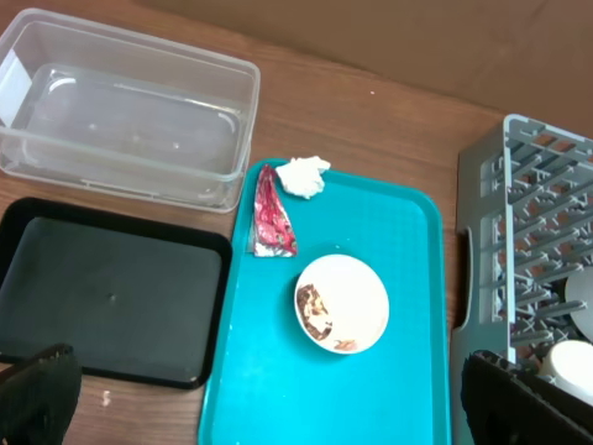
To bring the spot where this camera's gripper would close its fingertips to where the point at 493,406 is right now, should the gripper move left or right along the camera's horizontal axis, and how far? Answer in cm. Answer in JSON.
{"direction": "right", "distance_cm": 4.8}

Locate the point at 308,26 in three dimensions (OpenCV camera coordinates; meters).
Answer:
(0.018, -0.322, 0.660)

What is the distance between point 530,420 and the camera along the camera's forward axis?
2.93 inches

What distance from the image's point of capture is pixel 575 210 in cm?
70.2

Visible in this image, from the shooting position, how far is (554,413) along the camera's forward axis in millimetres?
68

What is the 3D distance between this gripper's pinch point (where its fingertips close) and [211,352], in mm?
397

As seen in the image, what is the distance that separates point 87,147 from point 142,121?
0.146 m

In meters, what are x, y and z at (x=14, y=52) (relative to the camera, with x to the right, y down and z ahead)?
(-0.347, -0.209, 0.470)

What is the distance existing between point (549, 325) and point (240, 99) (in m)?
0.555

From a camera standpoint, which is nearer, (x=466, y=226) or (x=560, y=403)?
(x=560, y=403)

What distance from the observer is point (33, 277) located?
0.452 meters

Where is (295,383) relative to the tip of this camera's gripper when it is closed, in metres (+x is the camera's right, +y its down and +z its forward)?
(0.005, 0.162, 0.391)

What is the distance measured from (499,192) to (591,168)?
0.748ft

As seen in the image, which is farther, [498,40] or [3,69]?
[498,40]

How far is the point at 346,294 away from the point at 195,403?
225mm

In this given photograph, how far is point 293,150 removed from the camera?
0.622 meters

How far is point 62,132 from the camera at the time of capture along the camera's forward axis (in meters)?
0.530

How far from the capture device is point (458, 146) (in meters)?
0.712

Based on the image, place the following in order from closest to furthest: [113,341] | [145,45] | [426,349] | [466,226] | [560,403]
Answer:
1. [560,403]
2. [113,341]
3. [145,45]
4. [426,349]
5. [466,226]

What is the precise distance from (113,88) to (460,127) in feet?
1.912

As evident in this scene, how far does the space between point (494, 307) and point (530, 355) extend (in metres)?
0.098

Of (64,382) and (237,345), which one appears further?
(237,345)

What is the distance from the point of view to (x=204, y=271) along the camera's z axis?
0.508 meters

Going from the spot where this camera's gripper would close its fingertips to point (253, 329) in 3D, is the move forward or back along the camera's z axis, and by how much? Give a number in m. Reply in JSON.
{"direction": "forward", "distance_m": 0.402}

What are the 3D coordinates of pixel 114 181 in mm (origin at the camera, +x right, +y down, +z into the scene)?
(-238, -54, 508)

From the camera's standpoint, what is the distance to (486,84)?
0.717 metres

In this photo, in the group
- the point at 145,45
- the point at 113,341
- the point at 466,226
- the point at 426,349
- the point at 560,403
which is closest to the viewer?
the point at 560,403
